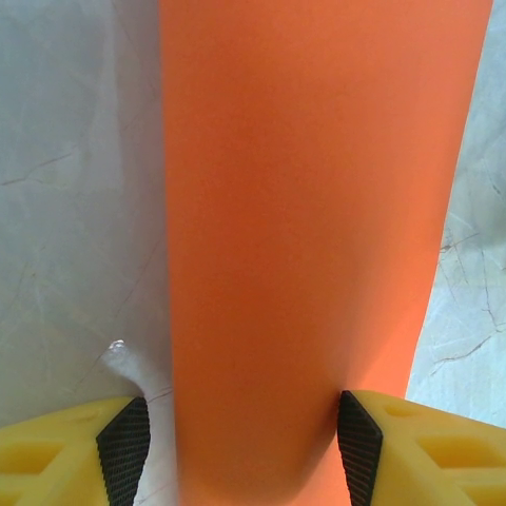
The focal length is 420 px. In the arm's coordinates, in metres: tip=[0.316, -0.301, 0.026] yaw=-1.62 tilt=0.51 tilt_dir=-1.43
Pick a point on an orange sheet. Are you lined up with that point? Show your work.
Orange sheet: at (315, 115)
Spot straight below the gripper: (236, 408)
Error right in the image ≈ 0.018 m
Error up in the image ≈ 0.062 m
Image right, in the arm's axes = (cos(yaw), sin(yaw)) = (cos(-1.62), sin(-1.62)) = (-0.049, -0.999)
Image up, in the arm's axes = (-sin(yaw), cos(yaw)) = (0.999, -0.049)
Move = error right * image right + error up * image up = 0.018 * (-0.049, -0.999) + 0.062 * (0.999, -0.049) = (0.061, -0.021) m
Goal = tip + move = (0.316, -0.301) + (0.061, -0.021) = (0.377, -0.322) m
Distance to move = sqrt(0.061^2 + (-0.021)^2) = 0.065 m
Lined up (within 0.02 m)? 0.065 >= 0.02, so no
